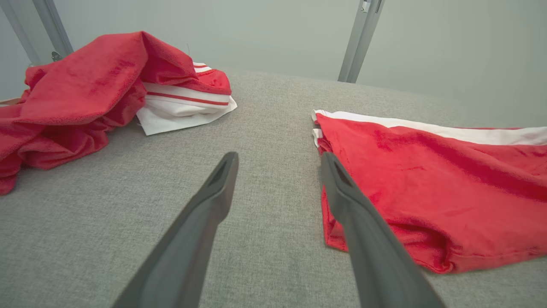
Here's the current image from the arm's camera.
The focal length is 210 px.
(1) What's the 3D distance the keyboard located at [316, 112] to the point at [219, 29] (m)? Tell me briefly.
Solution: I can't answer that: there isn't a keyboard in the photo.
